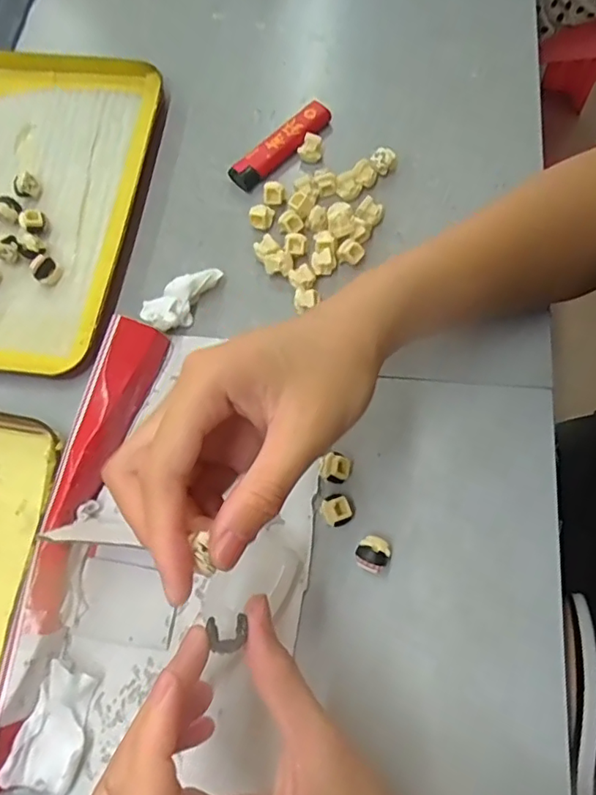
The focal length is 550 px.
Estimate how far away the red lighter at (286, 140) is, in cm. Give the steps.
Opposite edges: (235, 183), (327, 108)
Physical size: about 7.9 cm
Size in the image = sqrt((327 - 235)^2 + (183 - 108)^2) = 119 px
Distance from the camera = focal length * physical size / size in the image = 550 * 7.9 / 119 = 36.5 cm
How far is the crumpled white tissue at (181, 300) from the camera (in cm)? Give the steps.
Opposite edges: (206, 269), (164, 333)
Physical size: about 4.6 cm
Size in the image = sqrt((206 - 164)^2 + (333 - 269)^2) = 77 px
Distance from the camera = focal length * physical size / size in the image = 550 * 4.6 / 77 = 32.9 cm
